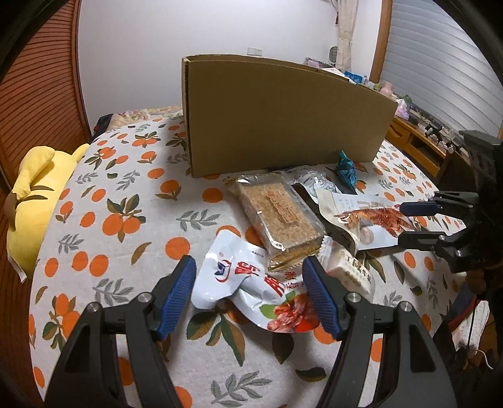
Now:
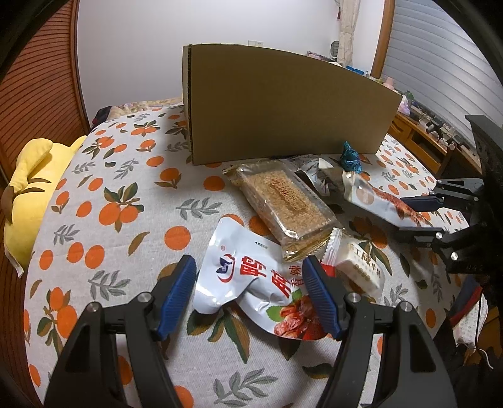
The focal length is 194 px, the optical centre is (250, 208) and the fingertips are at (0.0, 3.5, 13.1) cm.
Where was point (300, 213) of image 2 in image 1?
[291, 226]
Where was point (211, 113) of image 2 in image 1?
[208, 127]
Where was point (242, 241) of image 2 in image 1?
[239, 250]
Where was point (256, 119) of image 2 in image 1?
[253, 132]
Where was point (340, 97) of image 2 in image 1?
[335, 108]
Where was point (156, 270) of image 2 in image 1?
[157, 278]
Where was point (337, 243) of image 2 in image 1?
[328, 250]
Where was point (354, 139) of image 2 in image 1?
[350, 148]
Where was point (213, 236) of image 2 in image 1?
[211, 247]
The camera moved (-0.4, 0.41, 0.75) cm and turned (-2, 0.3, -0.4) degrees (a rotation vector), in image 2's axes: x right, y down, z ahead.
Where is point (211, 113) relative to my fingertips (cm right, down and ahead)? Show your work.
In image 1: (208, 127)
Lens distortion: too large to triangulate
Depth by eye ~ 15.4 cm
Right of the camera ~ -3.4 cm
Down from the camera ~ -8.5 cm
Offset = (right, down, depth) - fingertips = (-3.4, -8.5, 15.4) - (0.0, 3.5, 13.1) = (-3.4, -12.0, 2.3) cm
Is that point where the fingertips would close? no
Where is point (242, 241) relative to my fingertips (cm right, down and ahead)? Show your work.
In image 1: (239, 250)
Lens distortion: small
Without the rotation = (239, 250) rotated by (2, -0.3, 0.4) degrees = (238, 243)
Disparity in x = 238 - 242 = -4 px, too small to triangulate
Depth by eye ~ 12.5 cm
Right of the camera = (x - centre x) * depth / focal length = (242 - 250) * 12.5 / 194 = -0.5 cm
Down from the camera = (y - centre y) * depth / focal length = (241 - 208) * 12.5 / 194 = 2.1 cm
Offset = (right, down, depth) - fingertips = (-0.5, 2.1, 12.5) - (0.0, 3.5, 13.1) = (-0.5, -1.4, -0.6) cm
Is that point where the fingertips would close? maybe
